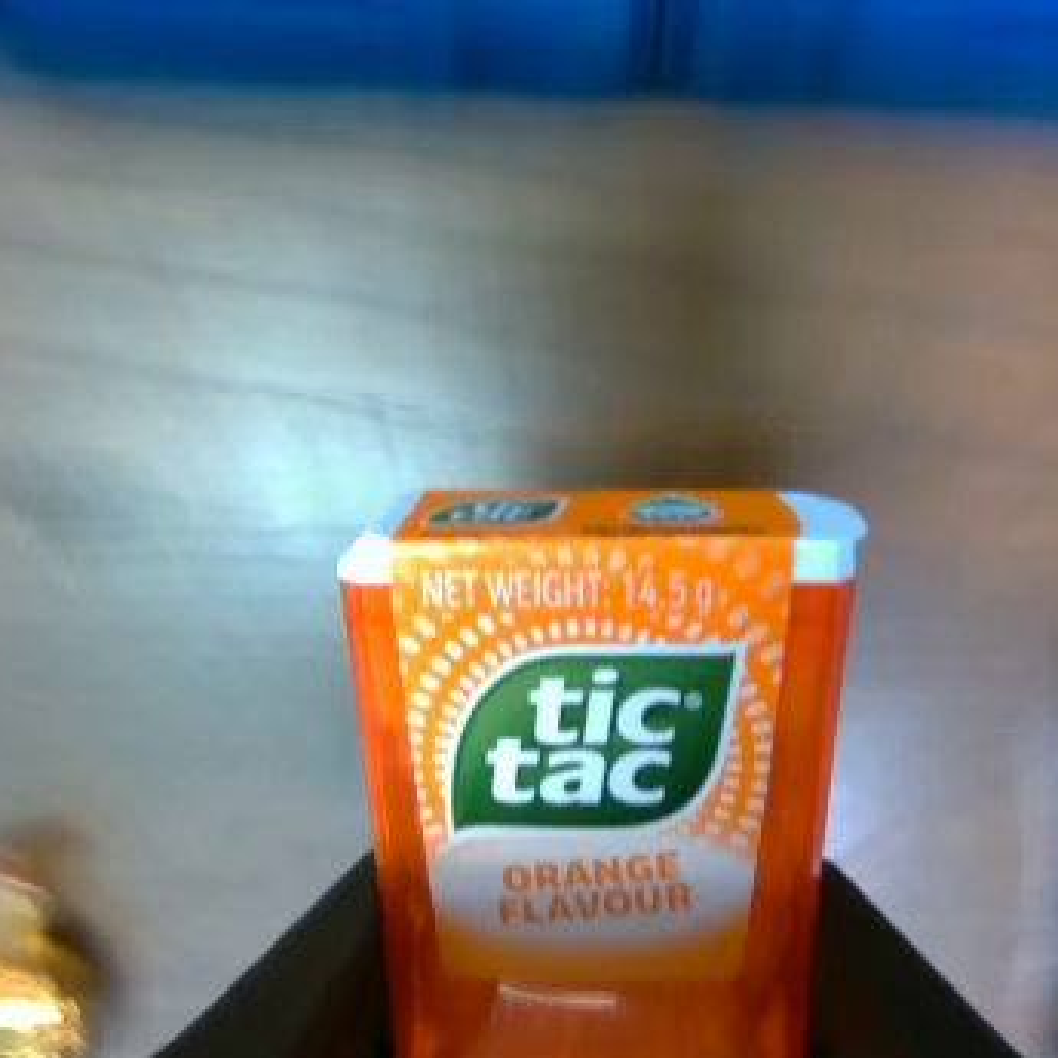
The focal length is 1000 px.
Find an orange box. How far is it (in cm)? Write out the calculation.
Pixel: (596, 630)
Edges: (372, 797), (826, 797)
Apparent span = 826 − 372 = 454 px
Real span ≈ 3.3 cm
Depth = focal length × real span / apparent span = 1000 × 3.3 / 454 = 7.3 cm
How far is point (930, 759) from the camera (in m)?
0.15
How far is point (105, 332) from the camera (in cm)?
13.4
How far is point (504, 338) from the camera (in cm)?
13.5
